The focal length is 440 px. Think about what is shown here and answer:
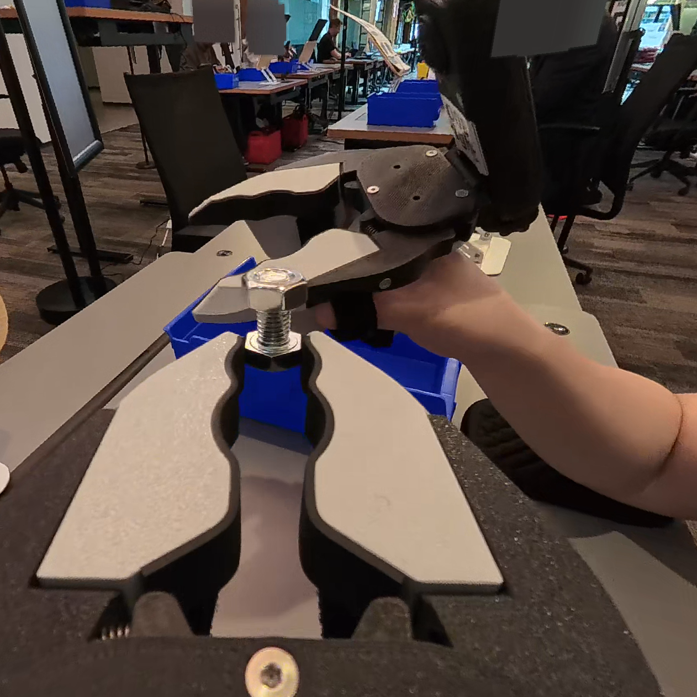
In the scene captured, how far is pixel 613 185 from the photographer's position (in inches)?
82.24

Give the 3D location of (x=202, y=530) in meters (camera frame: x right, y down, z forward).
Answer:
(-0.023, 0.029, 0.066)

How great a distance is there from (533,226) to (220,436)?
1.26m

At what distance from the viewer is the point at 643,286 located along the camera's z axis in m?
2.65

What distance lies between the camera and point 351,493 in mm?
77

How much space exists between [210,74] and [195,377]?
5.757 ft

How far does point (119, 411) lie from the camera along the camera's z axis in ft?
0.28

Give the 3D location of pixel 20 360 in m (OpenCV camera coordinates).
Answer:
(-0.432, 0.017, 0.522)

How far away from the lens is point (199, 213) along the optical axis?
0.25m

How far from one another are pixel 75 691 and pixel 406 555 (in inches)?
1.80

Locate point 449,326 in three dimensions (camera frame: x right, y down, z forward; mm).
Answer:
(56, -12, 275)

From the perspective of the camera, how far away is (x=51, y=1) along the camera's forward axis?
76.4cm

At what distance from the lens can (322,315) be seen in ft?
0.74

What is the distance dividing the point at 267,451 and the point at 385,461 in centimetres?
38.2

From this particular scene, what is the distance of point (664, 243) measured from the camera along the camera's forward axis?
3201 mm

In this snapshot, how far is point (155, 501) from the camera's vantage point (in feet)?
0.23
